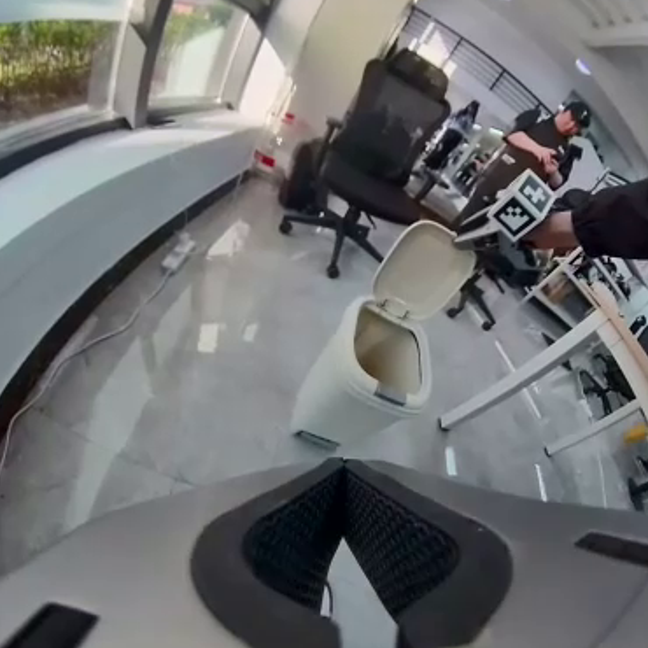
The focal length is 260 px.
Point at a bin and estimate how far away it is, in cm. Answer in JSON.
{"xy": [368, 379], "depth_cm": 47.1}
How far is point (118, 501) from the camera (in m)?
0.427
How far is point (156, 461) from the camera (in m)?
0.526
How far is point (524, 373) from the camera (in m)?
0.766
